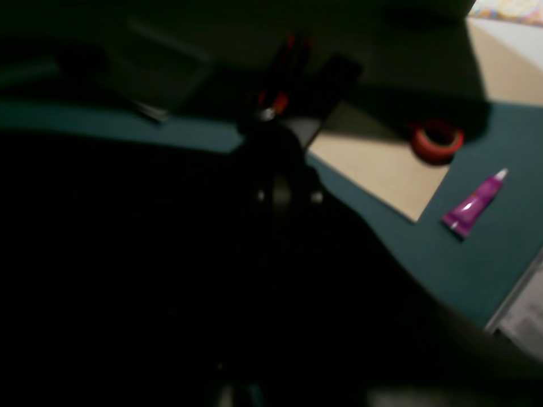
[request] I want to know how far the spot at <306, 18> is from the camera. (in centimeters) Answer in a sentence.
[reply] Relative to the camera, the spot at <306, 18> sits at a depth of 38.9 cm.
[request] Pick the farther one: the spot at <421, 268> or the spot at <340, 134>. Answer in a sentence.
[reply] As for the spot at <421, 268> and the spot at <340, 134>, the farther away is the spot at <340, 134>.
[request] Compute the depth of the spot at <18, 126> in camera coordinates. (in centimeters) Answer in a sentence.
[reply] The scene depth at the spot at <18, 126> is 31.7 cm.
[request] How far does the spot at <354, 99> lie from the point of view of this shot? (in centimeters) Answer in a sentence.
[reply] The distance between the camera and the spot at <354, 99> comes out to 33.1 cm.
